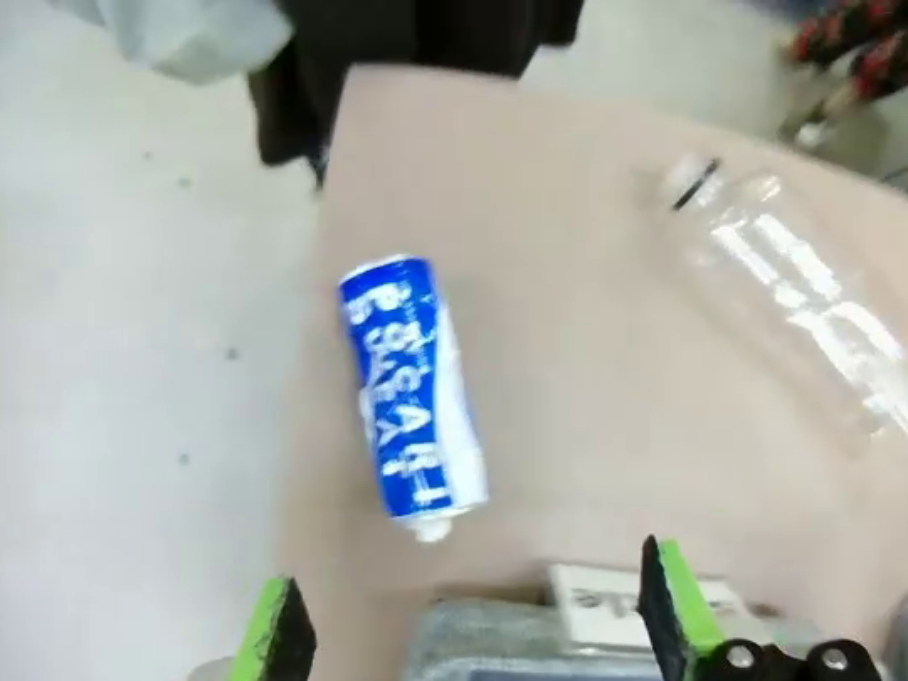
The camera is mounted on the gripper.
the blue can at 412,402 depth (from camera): 0.293 m
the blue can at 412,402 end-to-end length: 0.138 m
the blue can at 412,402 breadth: 0.053 m
